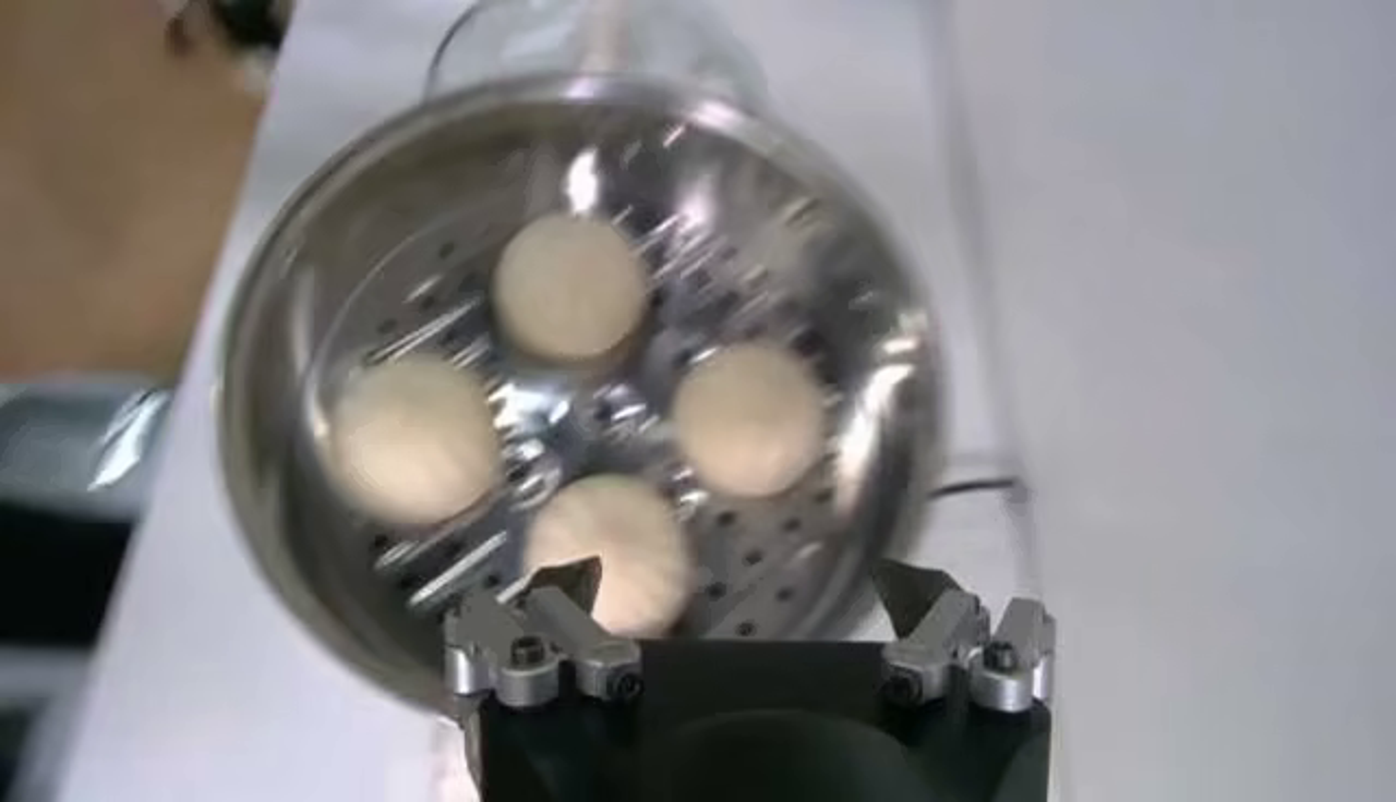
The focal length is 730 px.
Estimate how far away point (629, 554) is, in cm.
30.3
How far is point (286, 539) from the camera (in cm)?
27.1
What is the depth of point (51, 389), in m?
1.014
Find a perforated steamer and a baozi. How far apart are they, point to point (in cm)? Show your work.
Perforated steamer: pixel (271, 382), depth ≈ 30.8 cm
Baozi: pixel (572, 286), depth ≈ 35.5 cm
Gap in the image plane ≈ 13.0 cm
Depth gap = 35.5 − 30.8 = 4.7 cm
Total distance = √(gap in the image plane² + depth gap²) = √(13.0² + 4.7²) = 13.8 cm
